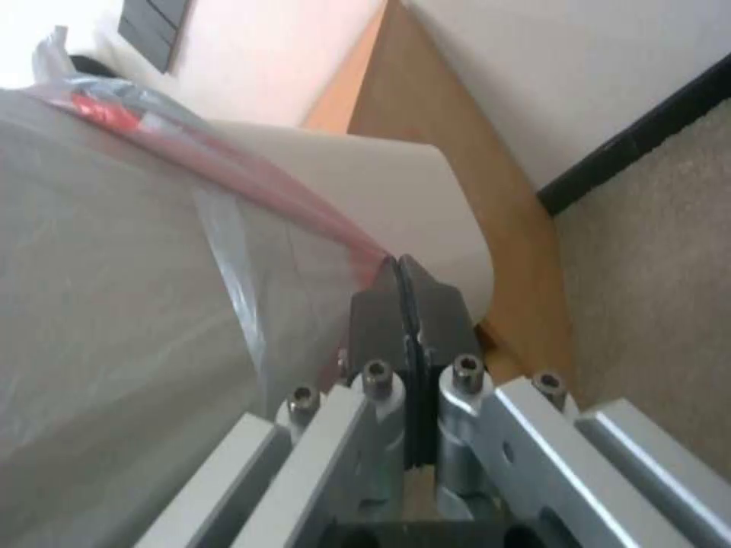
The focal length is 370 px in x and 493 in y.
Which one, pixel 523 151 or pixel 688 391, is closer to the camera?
pixel 688 391

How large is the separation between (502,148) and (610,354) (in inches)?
11.88

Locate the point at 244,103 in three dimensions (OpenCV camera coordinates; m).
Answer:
(-0.235, -0.247, 0.712)

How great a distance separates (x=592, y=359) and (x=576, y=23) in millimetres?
373

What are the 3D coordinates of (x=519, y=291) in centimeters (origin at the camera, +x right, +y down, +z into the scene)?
(21.4, 1.9, 51.2)

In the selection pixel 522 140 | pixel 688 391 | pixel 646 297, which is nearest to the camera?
pixel 688 391

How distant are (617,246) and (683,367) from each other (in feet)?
0.61

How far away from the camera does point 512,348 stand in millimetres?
452

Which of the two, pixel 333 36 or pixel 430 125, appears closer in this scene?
pixel 430 125

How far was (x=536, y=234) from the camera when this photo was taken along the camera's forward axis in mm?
628

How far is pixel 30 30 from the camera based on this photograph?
2.311 ft

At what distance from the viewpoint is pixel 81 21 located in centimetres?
67.7

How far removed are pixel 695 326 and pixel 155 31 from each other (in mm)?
901

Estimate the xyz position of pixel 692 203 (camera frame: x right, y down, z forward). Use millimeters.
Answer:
(475, -77, 531)

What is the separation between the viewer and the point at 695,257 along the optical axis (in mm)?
499

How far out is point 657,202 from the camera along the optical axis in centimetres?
57.2

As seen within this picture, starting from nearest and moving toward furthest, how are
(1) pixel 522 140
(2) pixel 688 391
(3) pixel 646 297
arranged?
(2) pixel 688 391 < (3) pixel 646 297 < (1) pixel 522 140

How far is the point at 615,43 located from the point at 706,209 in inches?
8.65

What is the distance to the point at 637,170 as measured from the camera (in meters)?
0.62

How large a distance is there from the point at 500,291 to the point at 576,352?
0.20 m

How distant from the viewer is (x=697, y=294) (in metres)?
0.48

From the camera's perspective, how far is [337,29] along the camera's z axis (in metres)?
0.60

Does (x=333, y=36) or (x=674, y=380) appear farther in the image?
(x=333, y=36)
